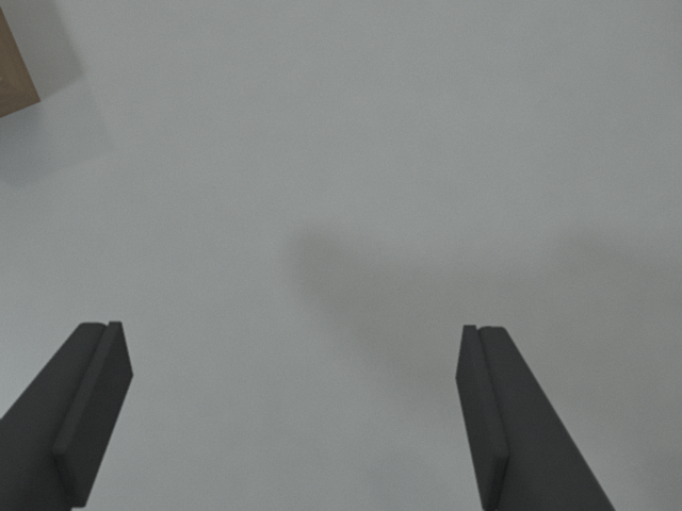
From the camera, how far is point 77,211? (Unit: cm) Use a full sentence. Along the camera's viewing axis, point 77,211 is 18.7 centimeters out.
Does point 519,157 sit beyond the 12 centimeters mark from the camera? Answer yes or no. yes
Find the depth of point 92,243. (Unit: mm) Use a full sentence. Point 92,243 lies at roughly 187 millimeters from the camera.
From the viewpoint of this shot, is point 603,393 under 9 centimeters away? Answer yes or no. no
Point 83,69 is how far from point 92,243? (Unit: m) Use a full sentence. The distance of point 92,243 from point 83,69 is about 0.049 meters.
